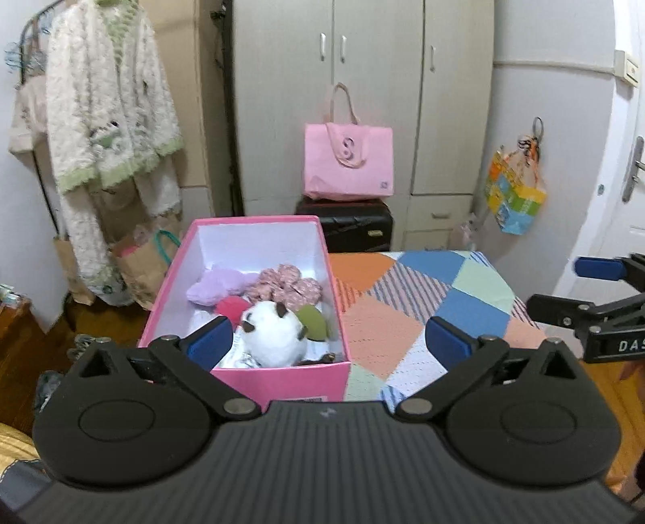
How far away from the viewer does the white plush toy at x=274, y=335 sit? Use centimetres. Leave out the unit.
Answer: 31.4
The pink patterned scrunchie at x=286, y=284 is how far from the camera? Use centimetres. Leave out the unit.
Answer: 45.8
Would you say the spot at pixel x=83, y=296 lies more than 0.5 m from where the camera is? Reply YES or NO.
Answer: YES
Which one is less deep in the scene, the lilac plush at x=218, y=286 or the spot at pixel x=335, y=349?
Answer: spot at pixel x=335, y=349
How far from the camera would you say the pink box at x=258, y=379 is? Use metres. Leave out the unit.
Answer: 0.243
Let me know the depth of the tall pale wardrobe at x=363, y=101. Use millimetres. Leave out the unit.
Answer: 1014
